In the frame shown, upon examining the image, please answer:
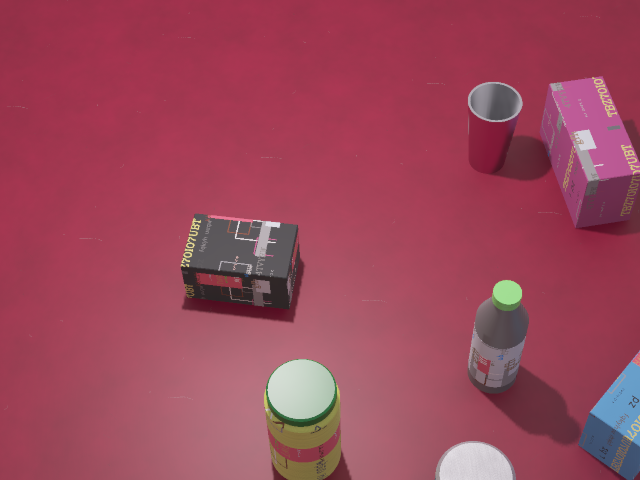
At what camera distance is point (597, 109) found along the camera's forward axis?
4.751 ft

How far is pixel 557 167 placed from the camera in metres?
1.495

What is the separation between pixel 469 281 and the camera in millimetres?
1417

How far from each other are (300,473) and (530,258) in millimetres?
409

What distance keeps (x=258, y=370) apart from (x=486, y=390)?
263 millimetres

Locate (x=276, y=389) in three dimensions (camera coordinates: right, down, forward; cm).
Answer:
(-4.4, 15.0, 116.8)

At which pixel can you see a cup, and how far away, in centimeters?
(491, 133), 143.8 centimeters

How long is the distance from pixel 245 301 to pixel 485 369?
0.992ft

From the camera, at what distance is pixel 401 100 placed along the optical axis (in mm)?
1592

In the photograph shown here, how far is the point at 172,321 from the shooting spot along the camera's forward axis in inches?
54.84

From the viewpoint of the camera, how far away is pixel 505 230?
1460mm

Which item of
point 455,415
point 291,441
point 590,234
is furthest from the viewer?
point 590,234

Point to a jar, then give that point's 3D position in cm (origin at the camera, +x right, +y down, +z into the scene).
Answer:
(303,420), at (-1.6, 17.8, 114.9)

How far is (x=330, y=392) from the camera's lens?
3.822 feet

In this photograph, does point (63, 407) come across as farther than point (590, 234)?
No

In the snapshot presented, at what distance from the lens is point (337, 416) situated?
1185mm

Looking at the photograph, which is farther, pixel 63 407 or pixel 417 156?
pixel 417 156

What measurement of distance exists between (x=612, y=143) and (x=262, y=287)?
1.509 ft

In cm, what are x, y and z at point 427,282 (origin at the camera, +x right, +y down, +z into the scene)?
(13.1, 5.2, 141.7)
